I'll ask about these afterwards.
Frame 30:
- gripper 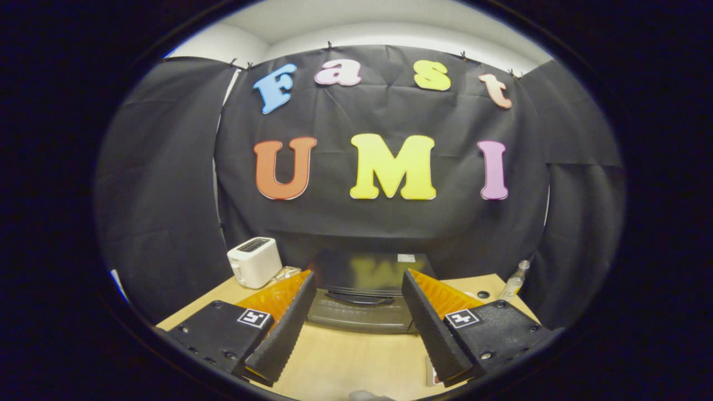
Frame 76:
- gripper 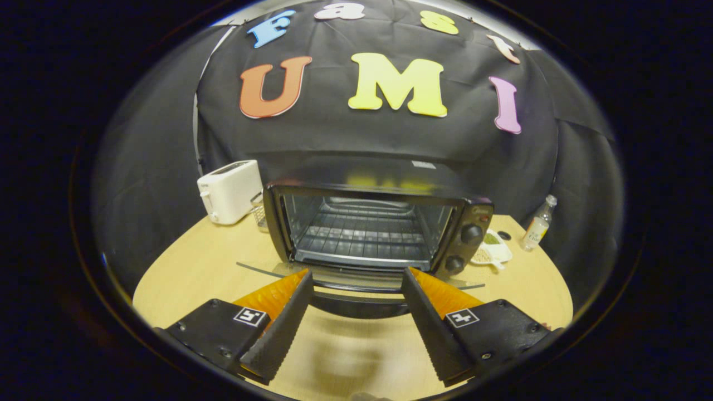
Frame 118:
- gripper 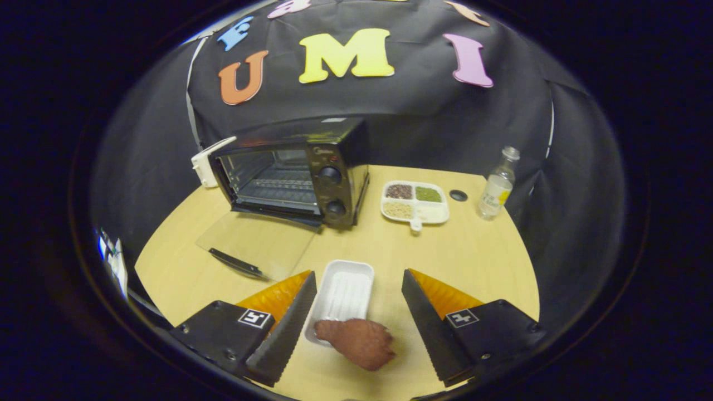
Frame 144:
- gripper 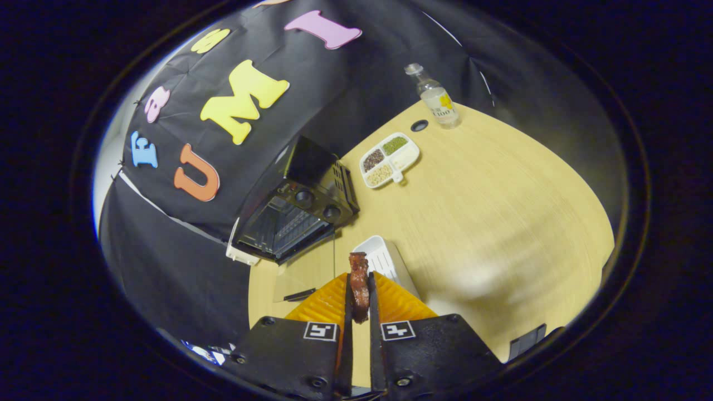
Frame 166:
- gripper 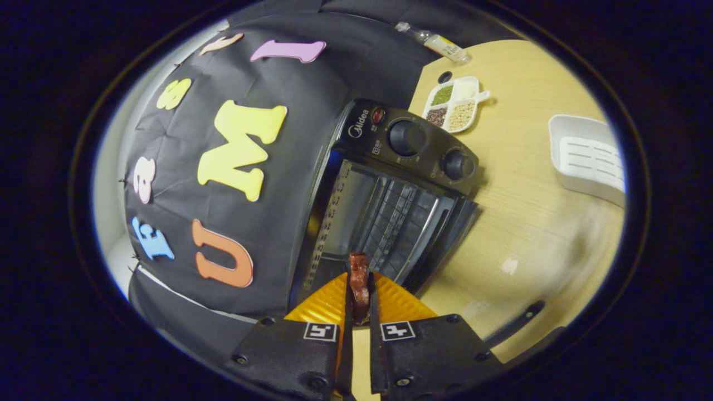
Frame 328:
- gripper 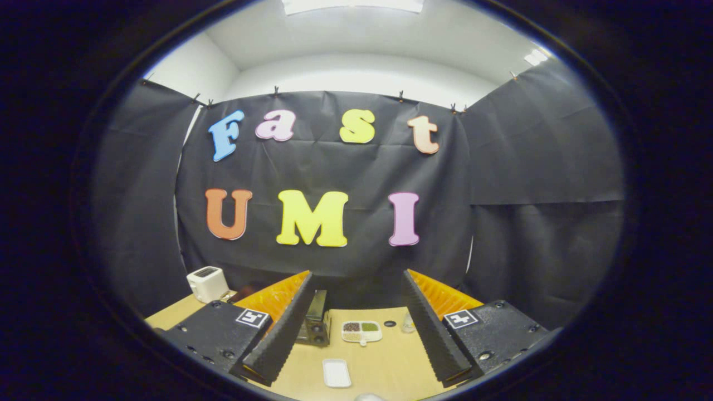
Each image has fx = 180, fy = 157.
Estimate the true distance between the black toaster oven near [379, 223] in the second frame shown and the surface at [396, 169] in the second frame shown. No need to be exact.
160 mm
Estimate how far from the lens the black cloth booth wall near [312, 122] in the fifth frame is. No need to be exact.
515 mm from the camera.
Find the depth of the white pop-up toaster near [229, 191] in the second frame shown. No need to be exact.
I'd estimate 397 mm.
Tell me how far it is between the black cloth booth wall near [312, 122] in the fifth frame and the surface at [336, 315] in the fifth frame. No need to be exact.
Around 592 mm.
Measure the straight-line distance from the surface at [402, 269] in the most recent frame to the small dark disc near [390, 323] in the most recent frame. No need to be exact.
Close to 346 mm.
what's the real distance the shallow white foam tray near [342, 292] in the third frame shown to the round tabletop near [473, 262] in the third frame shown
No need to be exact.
Straight line: 246 mm.
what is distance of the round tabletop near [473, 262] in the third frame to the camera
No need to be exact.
275 mm, roughly.
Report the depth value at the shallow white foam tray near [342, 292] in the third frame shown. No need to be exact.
Its depth is about 236 mm.
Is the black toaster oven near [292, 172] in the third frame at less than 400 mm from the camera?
no
